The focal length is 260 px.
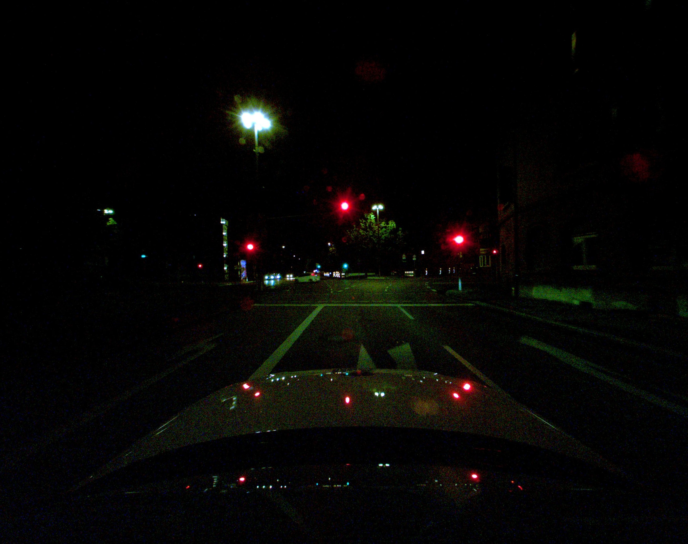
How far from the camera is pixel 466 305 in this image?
10.7 meters

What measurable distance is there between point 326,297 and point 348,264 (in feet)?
171

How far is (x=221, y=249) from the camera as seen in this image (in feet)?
244

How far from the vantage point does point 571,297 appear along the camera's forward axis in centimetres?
901

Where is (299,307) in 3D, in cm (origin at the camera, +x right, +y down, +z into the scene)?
(-211, 156, 1107)

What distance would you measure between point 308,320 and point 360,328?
6.26ft

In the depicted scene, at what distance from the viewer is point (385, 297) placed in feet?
48.0

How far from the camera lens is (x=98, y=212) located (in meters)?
19.4

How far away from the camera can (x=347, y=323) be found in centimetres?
751

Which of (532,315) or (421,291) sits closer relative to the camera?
(532,315)

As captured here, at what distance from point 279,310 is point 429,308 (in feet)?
19.3

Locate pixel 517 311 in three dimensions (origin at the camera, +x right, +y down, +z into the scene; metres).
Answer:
(5.44, 1.30, 8.30)

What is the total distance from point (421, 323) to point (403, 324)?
1.70 ft

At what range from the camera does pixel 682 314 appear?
19.5 ft

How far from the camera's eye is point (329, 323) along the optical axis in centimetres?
754

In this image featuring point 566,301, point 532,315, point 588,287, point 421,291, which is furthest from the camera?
point 421,291

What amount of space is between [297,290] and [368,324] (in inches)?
582

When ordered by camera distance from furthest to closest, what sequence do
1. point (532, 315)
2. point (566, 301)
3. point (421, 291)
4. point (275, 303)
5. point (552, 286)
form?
1. point (421, 291)
2. point (275, 303)
3. point (552, 286)
4. point (566, 301)
5. point (532, 315)

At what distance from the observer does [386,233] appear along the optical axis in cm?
5077

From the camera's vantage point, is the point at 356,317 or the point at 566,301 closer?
the point at 356,317

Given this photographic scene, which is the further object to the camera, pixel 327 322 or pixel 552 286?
pixel 552 286

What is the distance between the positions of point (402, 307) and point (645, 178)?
7.77m

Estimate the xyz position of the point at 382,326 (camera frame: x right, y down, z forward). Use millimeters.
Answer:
(920, 1509, 7043)
